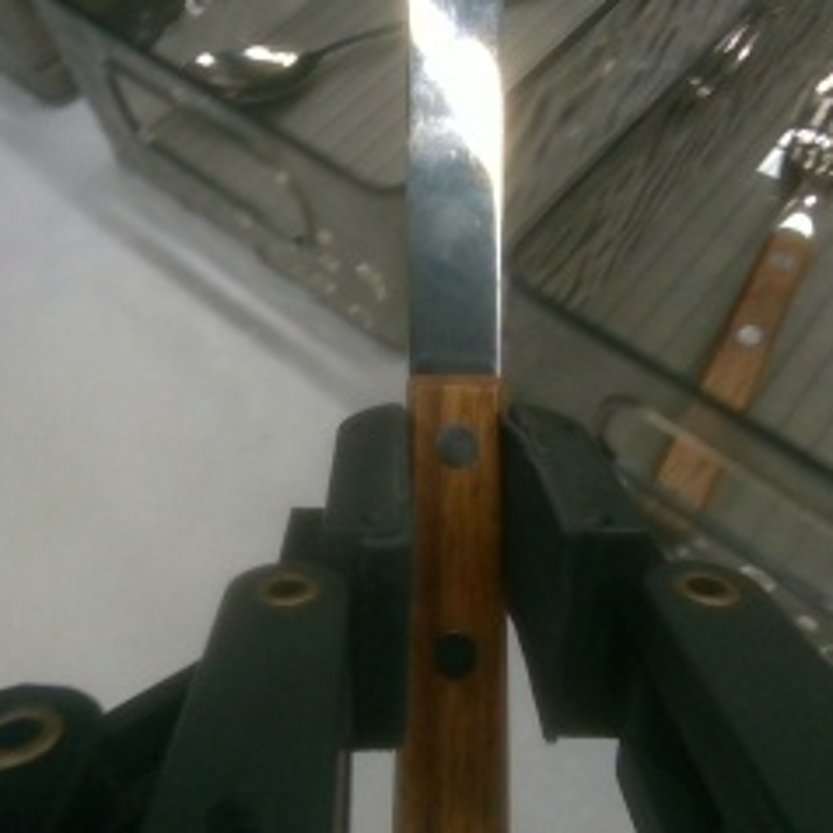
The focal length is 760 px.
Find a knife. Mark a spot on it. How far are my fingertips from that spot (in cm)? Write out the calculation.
Where the fingertips would meet: at (448, 457), depth ≈ 11.2 cm
Knife: at (453, 754), depth ≈ 8.0 cm
Ahead = object depth − fingertip depth = 8.0 − 11.2 = -3.2 cm
Right of the fingertips ≈ -0.2 cm
Down from the fingertips ≈ 3.0 cm
Straight-line distance = √(ahead² + right² + down²) = √((-3.2)² + (-0.2)² + 3.0²) = 4.4 cm
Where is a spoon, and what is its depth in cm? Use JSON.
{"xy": [250, 75], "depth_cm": 28.3}
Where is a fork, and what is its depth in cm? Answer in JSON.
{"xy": [824, 141], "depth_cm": 27.5}
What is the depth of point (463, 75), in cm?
9.3
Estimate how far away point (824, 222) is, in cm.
25.9
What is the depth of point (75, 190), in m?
0.29
